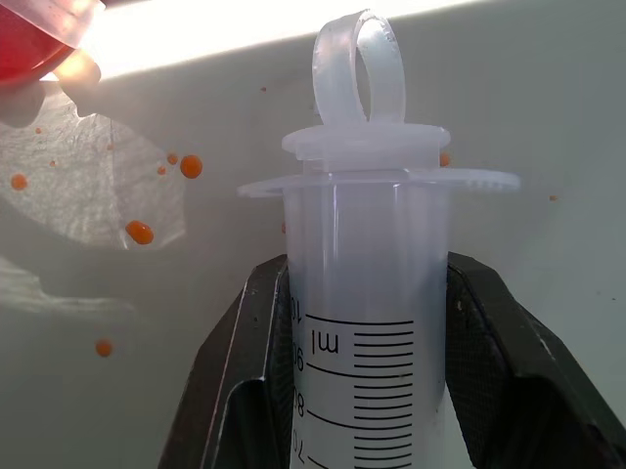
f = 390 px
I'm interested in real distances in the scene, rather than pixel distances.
**Question:** Between point (429, 348) and point (238, 138), what's the distance? Round it. Answer in a sentence.
**Answer:** The direct distance between point (429, 348) and point (238, 138) works out to 3 in.

**Question:** Compute the depth of point (429, 348) in camera coordinates. Round it. Answer in a sentence.
**Answer:** From the viewpoint of this photo, point (429, 348) is 3 in away.

**Question:** Does point (158, 48) or point (346, 187) sit farther from the camera? Answer in a sentence.
**Answer:** Looking at point (158, 48) and point (346, 187), the one further back is point (158, 48).

**Question:** Point (238, 138) and point (376, 295): which is further from the camera? Answer in a sentence.
**Answer:** Comparing how far point (238, 138) and point (376, 295) are from the camera, the farther is point (238, 138).

**Question:** How far does point (323, 253) sit from point (158, 48)? Round it. Answer in a sentence.
**Answer:** Point (323, 253) lies at a distance from point (158, 48) of about 3 in.

**Question:** Guess how far point (323, 253) is from the lens. Round it. Answer in a sentence.
**Answer:** From the viewpoint of this photo, point (323, 253) is 3 in away.

**Question:** How far back from the lens is point (501, 284)? Round it. Answer in a sentence.
**Answer:** Point (501, 284) is at a depth of 3 in.

